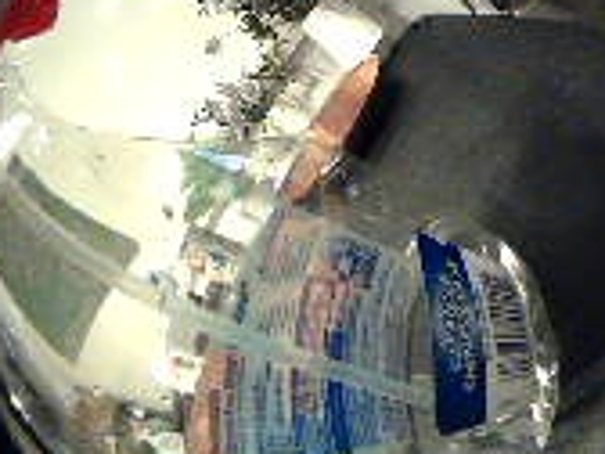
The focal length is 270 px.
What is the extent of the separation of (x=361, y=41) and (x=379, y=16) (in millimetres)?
160

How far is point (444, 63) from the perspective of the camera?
24.8 cm

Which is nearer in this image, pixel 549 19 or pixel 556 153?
pixel 556 153

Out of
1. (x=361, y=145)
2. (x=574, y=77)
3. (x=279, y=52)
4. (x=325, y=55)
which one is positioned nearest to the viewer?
(x=574, y=77)

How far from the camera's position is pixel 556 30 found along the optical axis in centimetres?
11.0

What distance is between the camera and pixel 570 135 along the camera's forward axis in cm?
8.9

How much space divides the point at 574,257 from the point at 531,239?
1.02 inches

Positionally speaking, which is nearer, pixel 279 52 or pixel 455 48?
pixel 455 48

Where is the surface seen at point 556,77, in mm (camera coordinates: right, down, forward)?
(152, -102, 104)

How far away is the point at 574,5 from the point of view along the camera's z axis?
25.0 centimetres

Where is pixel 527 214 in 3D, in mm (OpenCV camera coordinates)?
(112, -5, 105)

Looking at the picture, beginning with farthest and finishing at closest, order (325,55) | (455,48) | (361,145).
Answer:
(325,55), (361,145), (455,48)

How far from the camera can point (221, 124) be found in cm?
57.7

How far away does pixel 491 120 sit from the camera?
5.94 inches

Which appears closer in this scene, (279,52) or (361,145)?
(361,145)

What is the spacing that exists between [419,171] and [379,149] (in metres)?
0.101

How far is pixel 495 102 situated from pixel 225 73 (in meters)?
0.534

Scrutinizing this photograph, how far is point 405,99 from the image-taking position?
300 millimetres

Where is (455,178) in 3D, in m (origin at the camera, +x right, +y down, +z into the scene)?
(0.104, -0.035, 0.168)

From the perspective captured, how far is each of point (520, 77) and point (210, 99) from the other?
0.578 metres

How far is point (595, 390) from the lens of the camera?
0.051 metres

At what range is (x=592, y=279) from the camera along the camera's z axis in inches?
2.56

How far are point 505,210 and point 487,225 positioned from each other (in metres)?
0.014
